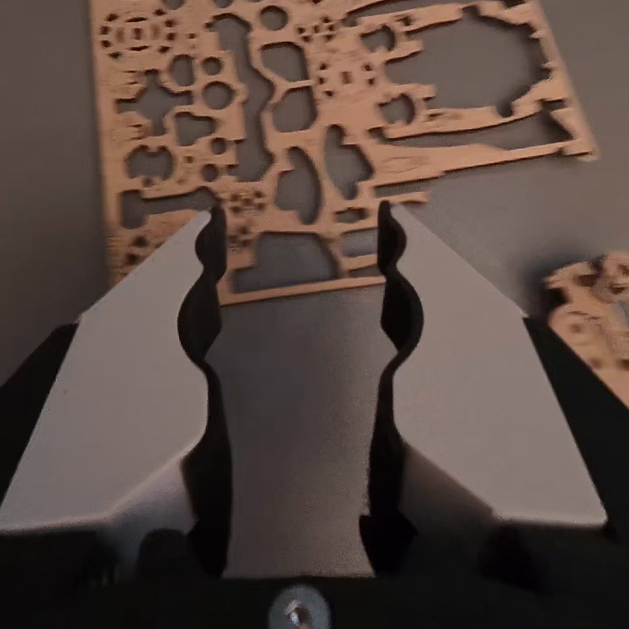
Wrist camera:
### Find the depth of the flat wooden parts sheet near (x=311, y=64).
The depth is 19.9 centimetres.

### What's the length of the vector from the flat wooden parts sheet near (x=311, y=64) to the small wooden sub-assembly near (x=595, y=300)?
About 13.6 centimetres.

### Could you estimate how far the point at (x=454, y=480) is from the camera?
Roughly 7.0 centimetres from the viewpoint.

